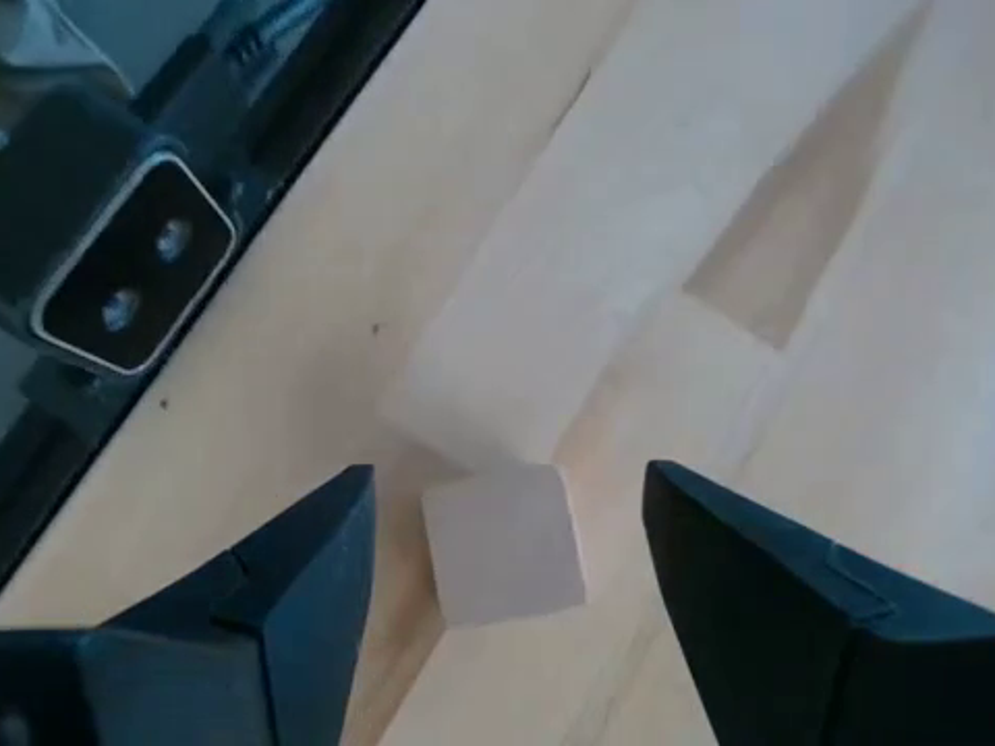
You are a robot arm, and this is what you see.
I'm wondering whether the pale wooden block at (508, 568) is less wide than 2 cm.
No.
